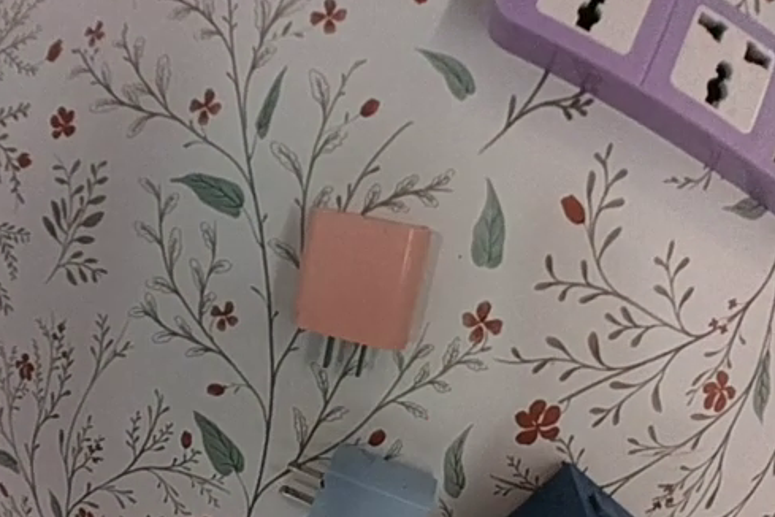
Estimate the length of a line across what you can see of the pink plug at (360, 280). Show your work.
Actual size ≈ 4.1 cm
Edge pixels: (349, 341), (373, 219)
Apparent size = sqrt((373 - 349)^2 + (341 - 219)^2) = 124 px
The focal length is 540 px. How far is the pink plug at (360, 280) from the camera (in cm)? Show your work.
Depth = focal length * actual size / apparent size = 540 * 4.1 / 124 = 17.9 cm
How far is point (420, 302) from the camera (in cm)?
20.0
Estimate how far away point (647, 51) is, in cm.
14.4
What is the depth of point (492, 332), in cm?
19.7
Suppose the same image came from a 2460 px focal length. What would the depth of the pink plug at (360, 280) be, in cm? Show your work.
Depth = focal length * actual size / apparent size = 2460 * 4.1 / 124 = 81.3 cm
